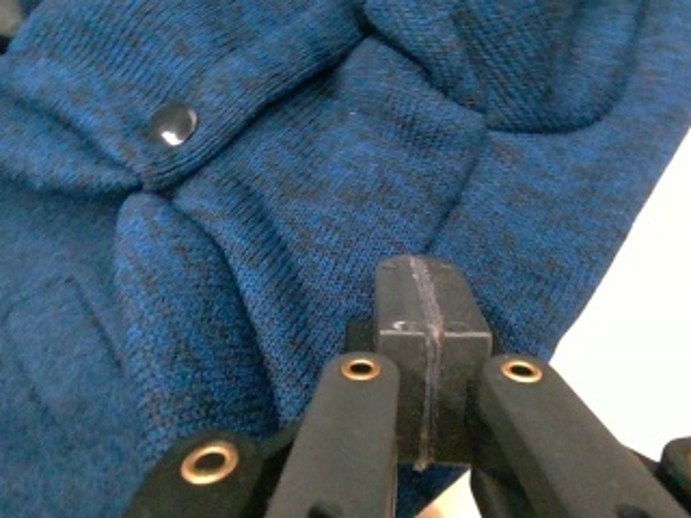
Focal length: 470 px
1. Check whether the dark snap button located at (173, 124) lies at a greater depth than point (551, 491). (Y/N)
Y
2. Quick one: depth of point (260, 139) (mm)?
150 millimeters
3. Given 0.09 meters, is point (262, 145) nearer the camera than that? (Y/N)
N
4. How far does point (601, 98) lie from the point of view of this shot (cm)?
14.4 centimeters
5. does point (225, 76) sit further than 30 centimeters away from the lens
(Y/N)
N
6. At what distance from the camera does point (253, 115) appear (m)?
0.149 meters
